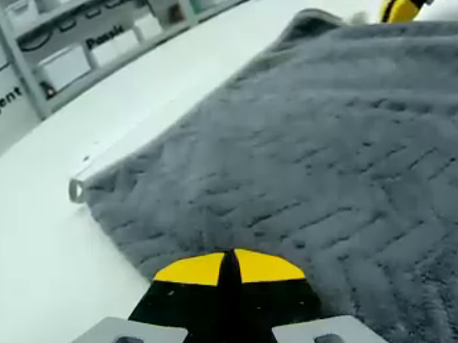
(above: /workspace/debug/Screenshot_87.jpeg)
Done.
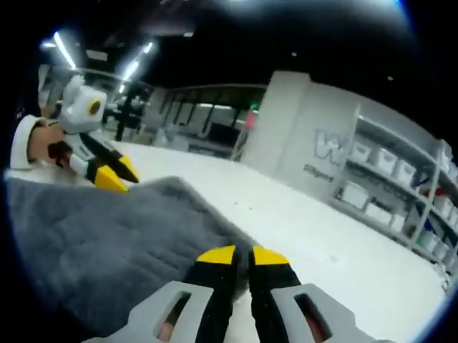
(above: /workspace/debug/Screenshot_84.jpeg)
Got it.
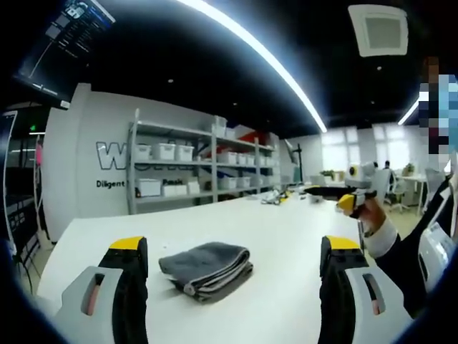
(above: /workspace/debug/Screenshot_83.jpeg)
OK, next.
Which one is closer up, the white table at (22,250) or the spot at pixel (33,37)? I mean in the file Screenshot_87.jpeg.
white table at (22,250)
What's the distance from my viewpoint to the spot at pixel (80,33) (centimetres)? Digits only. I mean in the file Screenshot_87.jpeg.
212.3
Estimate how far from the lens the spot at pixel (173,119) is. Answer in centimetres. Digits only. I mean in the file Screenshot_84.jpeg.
492.7
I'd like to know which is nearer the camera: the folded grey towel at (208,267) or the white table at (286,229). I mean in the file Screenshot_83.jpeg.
folded grey towel
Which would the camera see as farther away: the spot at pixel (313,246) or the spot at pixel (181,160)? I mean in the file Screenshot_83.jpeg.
spot at pixel (181,160)
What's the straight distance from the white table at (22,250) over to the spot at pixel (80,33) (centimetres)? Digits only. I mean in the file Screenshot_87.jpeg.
263.1
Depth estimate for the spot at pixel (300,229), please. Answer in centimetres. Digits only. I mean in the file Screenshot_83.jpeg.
61.7
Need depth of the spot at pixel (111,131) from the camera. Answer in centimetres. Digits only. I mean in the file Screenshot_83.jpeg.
196.6
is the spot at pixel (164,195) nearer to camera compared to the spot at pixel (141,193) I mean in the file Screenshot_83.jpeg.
No.
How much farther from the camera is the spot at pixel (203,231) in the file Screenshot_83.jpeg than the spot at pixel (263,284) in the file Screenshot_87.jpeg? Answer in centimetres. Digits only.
57.8
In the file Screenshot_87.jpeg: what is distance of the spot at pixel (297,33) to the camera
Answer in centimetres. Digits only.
34.5
